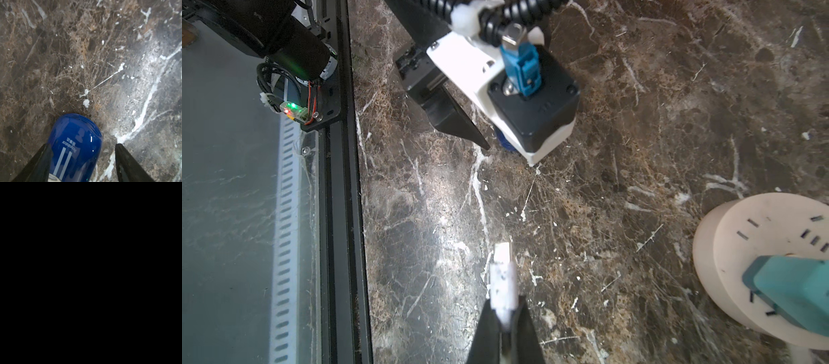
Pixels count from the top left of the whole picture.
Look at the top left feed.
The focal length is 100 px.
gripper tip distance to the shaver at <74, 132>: 1.6 centimeters
